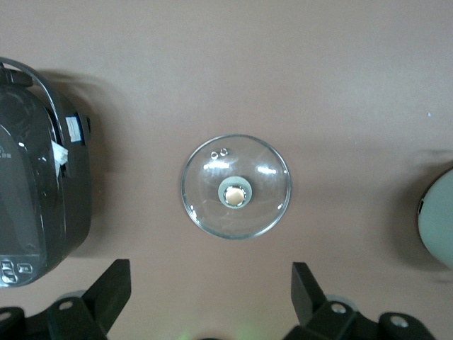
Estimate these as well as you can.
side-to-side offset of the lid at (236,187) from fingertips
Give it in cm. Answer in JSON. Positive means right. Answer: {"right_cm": 2.6}
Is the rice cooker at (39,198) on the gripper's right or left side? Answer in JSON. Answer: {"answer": "left"}
